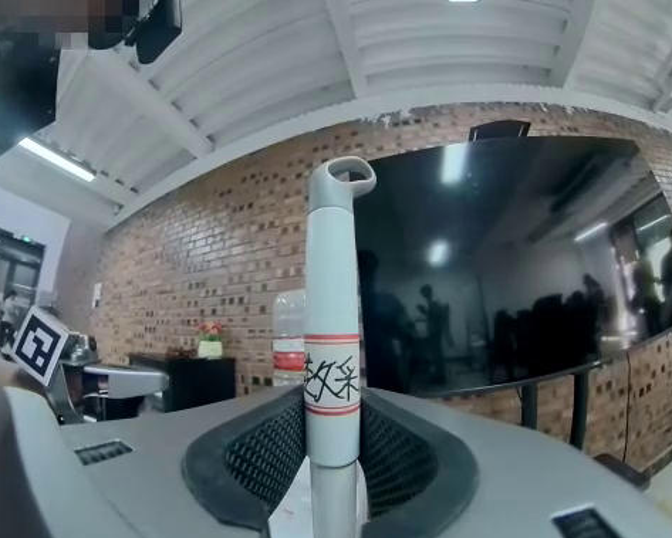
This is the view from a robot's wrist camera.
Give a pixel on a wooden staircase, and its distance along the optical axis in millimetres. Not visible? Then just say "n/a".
n/a
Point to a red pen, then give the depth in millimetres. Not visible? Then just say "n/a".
n/a
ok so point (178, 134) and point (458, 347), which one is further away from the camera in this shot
I think point (178, 134).
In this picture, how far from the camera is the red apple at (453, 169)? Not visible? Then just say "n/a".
n/a
